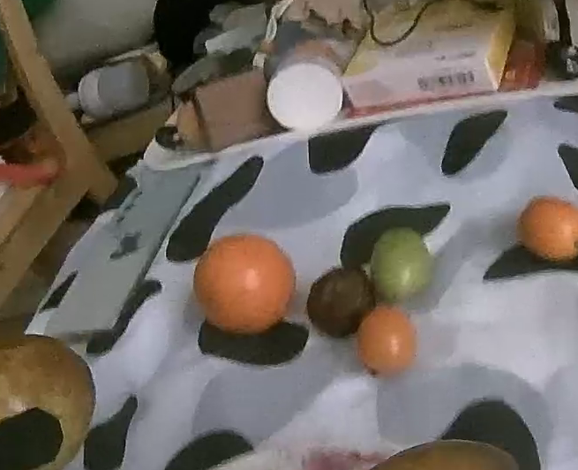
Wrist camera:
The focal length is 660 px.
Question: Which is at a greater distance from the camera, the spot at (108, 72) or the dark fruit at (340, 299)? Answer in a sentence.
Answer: Checking the spot at (108, 72) against the dark fruit at (340, 299), the farther from the camera turns out to be the spot at (108, 72).

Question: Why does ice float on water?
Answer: Ice floats because it is less dense than liquid water.

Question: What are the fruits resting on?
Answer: They are on a white cloth patterned with black and grey patches.

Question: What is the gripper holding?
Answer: No gripper is clearly visible, and nothing can be seen being held.

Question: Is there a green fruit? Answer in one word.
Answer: Yes

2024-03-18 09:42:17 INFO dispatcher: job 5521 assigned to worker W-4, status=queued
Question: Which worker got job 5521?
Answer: Job 5521 was assigned to worker W-4.

